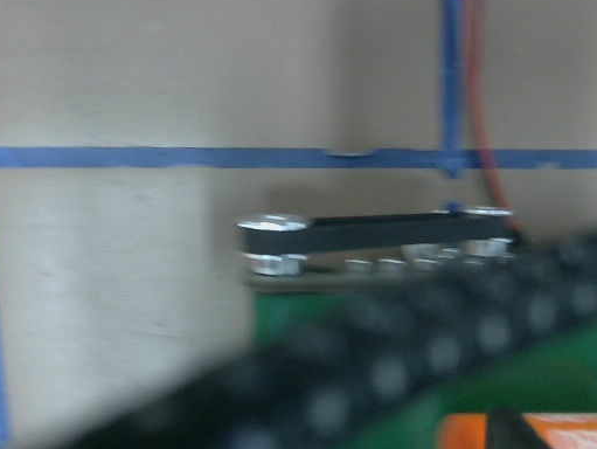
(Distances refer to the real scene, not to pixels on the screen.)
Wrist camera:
Q1. The point at x=11, y=251 is how far from the point at x=206, y=197? Reply in plain English.
A1. A straight line from the point at x=206, y=197 to the point at x=11, y=251 would be 0.102 m long.

Q2. What distance separates the point at x=11, y=251 from the camera? Reply in plain English.
A2. From where the picture was taken, the point at x=11, y=251 is about 0.267 m away.

Q3. What distance separates the point at x=269, y=320 from the camera? Reply in plain English.
A3. The point at x=269, y=320 has a depth from the camera of 0.216 m.

Q4. What distance separates the point at x=254, y=156 from the camera? Reply in plain English.
A4. The point at x=254, y=156 has a depth from the camera of 0.273 m.

Q5. How far back from the lens is the point at x=543, y=128? Reply in plain English.
A5. The depth of the point at x=543, y=128 is 0.288 m.

Q6. I'd like the distance from the camera to the point at x=140, y=99. Reply in plain English.
A6. Looking through the camera, the point at x=140, y=99 is about 0.263 m away.

Q7. Distance of the point at x=486, y=181 from the lens? Reply in plain English.
A7. The point at x=486, y=181 has a depth from the camera of 0.289 m.

